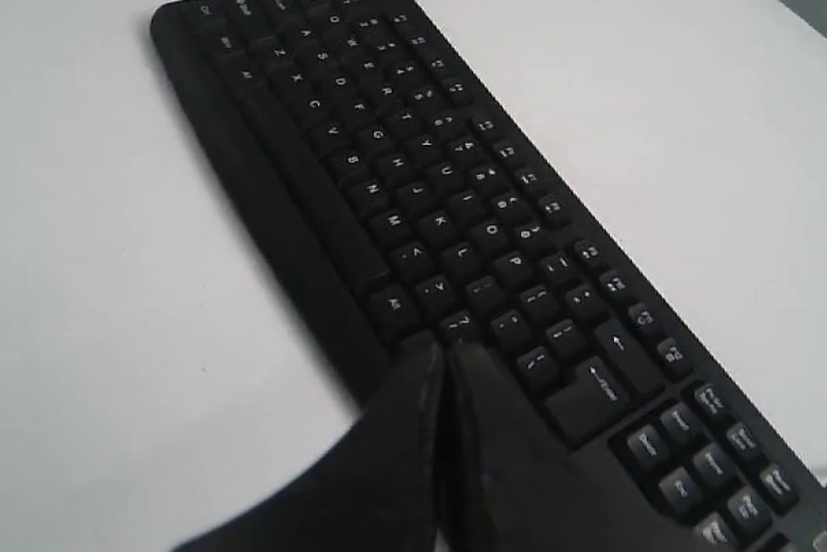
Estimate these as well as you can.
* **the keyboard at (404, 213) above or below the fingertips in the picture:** Above
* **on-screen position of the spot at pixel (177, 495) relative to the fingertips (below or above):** Below
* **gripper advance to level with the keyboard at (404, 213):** 193 millimeters
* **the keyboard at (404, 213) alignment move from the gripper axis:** Left 14 millimeters, down 24 millimeters
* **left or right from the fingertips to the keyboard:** Left
